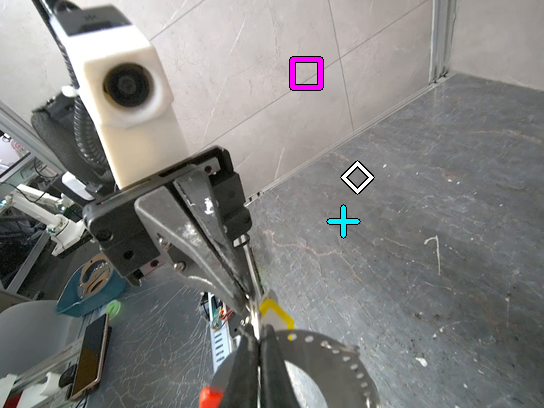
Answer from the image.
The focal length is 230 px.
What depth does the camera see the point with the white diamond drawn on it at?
23in
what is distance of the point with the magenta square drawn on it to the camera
24in
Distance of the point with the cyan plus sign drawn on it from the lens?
20in
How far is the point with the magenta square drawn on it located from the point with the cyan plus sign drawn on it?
15in
